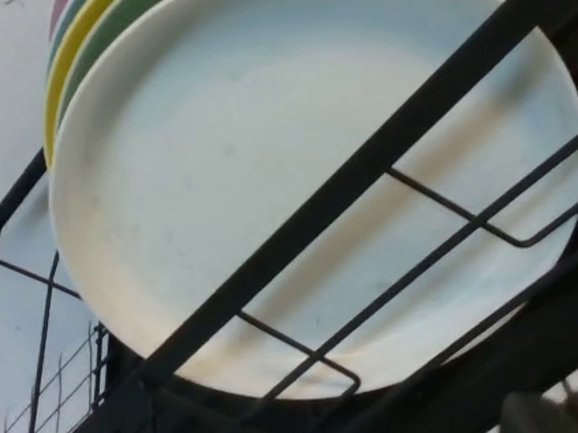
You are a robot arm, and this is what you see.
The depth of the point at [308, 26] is 252 millimeters.
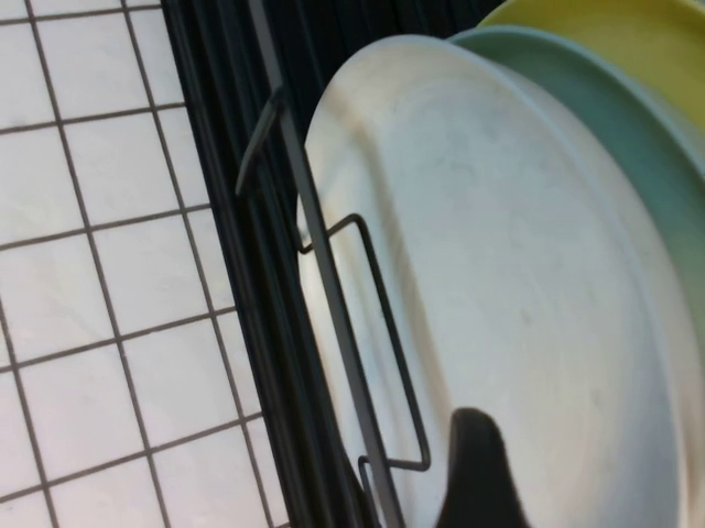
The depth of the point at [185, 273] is 275 millimeters.
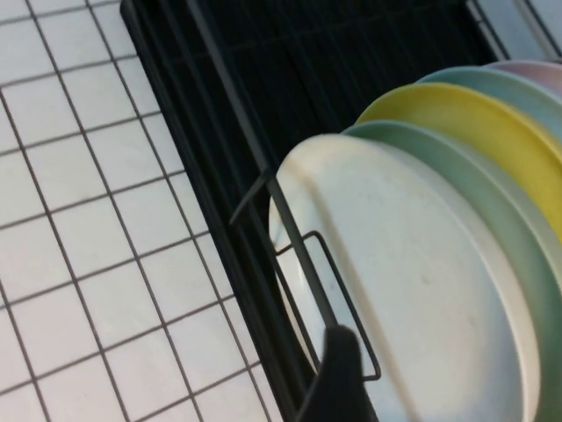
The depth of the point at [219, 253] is 345 millimeters.
